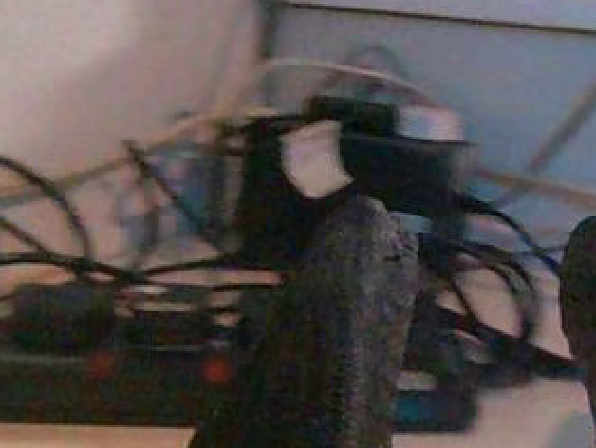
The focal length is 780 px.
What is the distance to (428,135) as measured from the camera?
21.57 inches

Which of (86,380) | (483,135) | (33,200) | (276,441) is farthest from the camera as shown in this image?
(483,135)

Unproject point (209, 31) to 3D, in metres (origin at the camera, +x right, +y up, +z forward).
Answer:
(-0.070, 0.158, 0.640)

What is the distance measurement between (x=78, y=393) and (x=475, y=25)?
0.409 meters

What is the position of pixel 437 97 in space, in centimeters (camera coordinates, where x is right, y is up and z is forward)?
(11.7, 10.6, 62.9)

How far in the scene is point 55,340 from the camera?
37.6 centimetres

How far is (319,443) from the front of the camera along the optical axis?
0.064 metres

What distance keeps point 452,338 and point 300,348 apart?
1.156 feet

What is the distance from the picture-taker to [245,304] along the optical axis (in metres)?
0.392

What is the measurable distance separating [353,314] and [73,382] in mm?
315

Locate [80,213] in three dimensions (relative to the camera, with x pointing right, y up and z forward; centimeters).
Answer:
(-14.4, 0.8, 55.0)

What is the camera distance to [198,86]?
0.641 metres

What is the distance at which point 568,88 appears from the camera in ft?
1.848

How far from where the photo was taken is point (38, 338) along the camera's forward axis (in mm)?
375

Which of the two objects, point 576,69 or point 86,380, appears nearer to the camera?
point 86,380

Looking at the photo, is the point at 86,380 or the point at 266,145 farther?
the point at 266,145

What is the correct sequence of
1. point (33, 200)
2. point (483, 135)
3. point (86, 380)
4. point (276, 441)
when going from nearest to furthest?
point (276, 441), point (86, 380), point (33, 200), point (483, 135)

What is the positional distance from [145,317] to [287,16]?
1.280ft

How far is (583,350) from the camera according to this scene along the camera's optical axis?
93mm

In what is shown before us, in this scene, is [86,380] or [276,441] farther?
[86,380]

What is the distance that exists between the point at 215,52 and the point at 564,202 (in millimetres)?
313

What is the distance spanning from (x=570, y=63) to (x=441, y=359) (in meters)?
0.292

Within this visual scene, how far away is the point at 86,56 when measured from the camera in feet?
1.756
